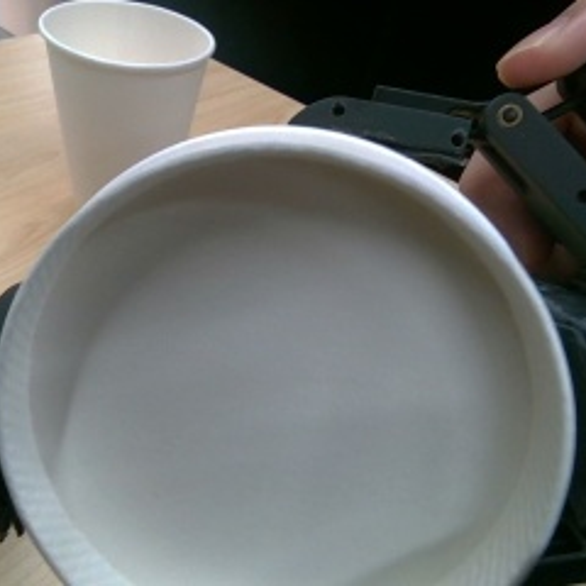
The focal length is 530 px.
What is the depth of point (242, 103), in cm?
48.5
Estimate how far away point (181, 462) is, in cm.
7.8
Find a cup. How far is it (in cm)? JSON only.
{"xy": [128, 50], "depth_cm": 31.0}
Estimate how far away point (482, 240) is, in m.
0.063
